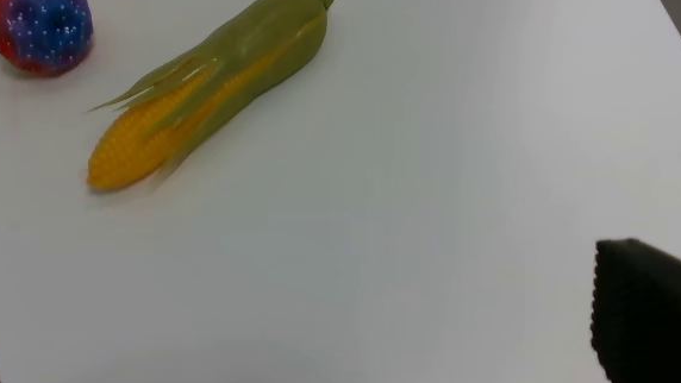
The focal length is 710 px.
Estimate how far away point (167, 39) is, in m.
0.49
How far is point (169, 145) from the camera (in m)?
0.41
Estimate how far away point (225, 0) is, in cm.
51.6
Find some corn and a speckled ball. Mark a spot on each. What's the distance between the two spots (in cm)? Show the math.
Corn: at (207, 82), depth ≈ 41.8 cm
Speckled ball: at (38, 22), depth ≈ 44.4 cm
Difference across the image ≈ 11.5 cm
Depth difference = 44.4 - 41.8 = 2.6 cm
Distance = √(difference across the image² + depth difference²) = √(11.5² + 2.6²) = 11.8 cm
